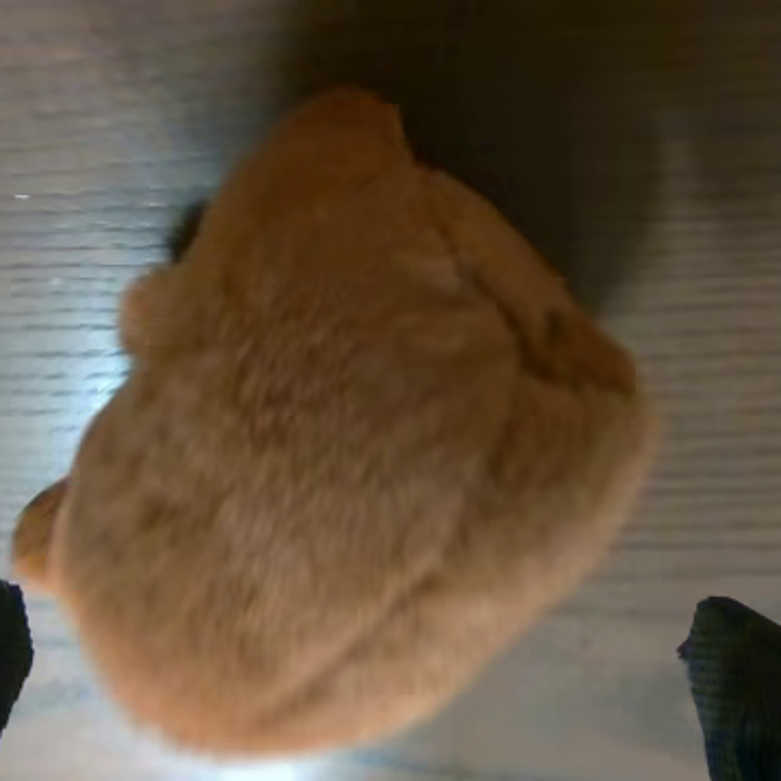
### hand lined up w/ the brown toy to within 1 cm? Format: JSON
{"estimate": false}

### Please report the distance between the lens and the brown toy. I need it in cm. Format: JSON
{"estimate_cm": 9.1}

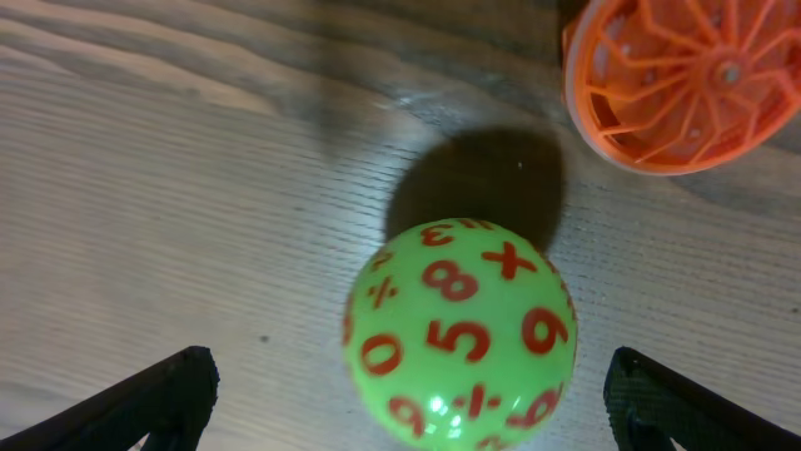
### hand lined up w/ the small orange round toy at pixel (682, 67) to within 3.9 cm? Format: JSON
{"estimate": false}

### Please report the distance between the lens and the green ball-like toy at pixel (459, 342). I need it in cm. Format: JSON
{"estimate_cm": 8.8}

